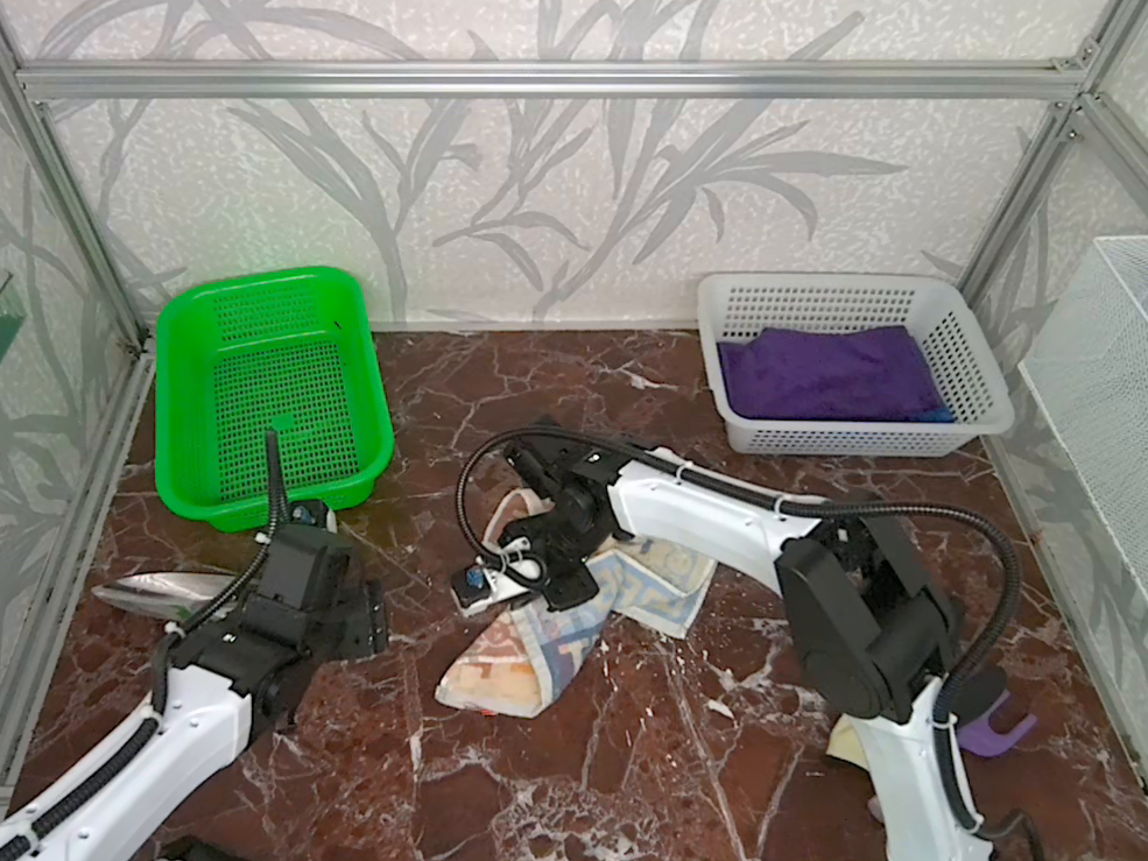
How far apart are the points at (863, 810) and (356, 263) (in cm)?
89.1
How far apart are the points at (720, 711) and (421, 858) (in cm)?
33.2
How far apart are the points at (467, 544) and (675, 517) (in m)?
0.226
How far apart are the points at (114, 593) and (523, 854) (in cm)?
53.2
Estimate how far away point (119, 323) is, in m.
1.234
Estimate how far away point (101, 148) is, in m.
1.049
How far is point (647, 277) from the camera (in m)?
1.227
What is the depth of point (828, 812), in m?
0.826
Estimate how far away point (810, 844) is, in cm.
81.2
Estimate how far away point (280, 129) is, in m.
1.041
